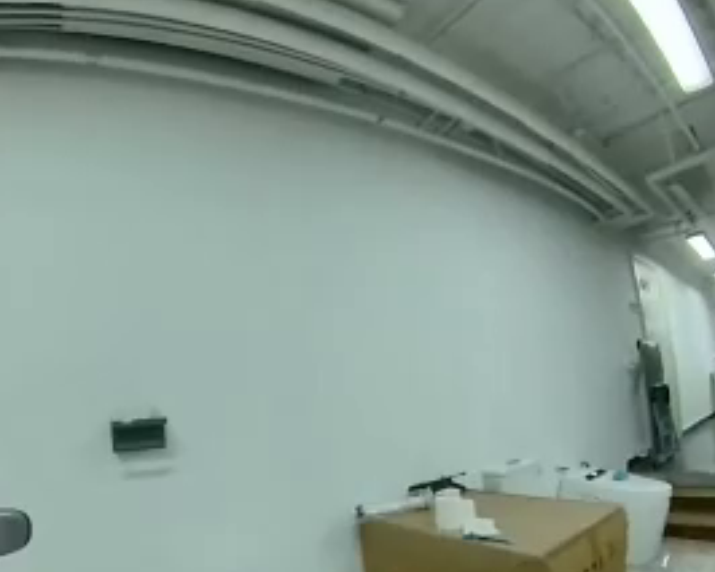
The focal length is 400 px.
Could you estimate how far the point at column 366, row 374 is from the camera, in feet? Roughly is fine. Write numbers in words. five feet
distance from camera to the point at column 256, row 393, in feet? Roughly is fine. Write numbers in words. four feet
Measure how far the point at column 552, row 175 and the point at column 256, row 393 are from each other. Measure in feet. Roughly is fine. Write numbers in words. nine feet
